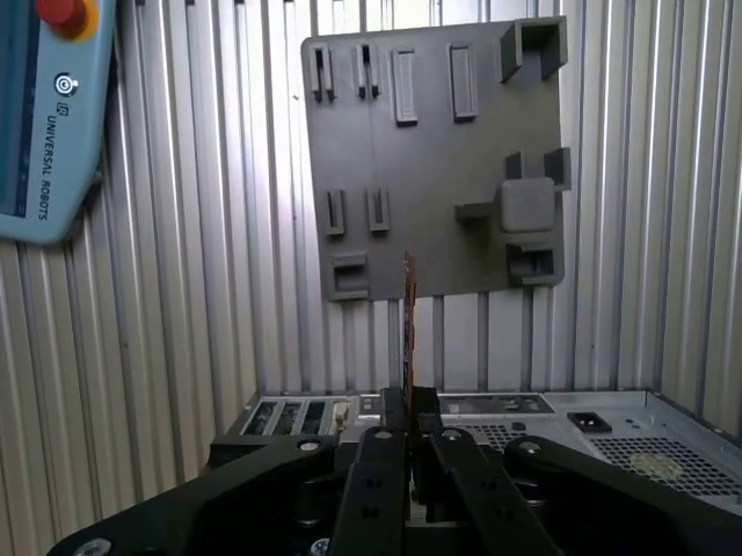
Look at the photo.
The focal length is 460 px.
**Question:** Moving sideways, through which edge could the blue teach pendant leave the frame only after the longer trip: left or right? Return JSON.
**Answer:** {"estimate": "right"}

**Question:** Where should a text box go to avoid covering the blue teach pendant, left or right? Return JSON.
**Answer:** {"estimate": "right"}

